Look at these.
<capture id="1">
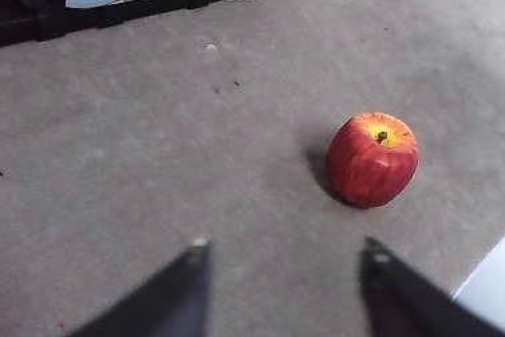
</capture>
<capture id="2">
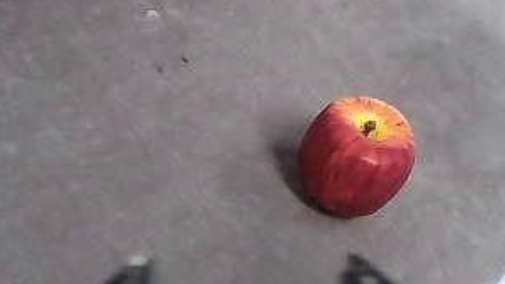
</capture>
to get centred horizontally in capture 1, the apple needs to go left.
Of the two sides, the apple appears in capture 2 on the right.
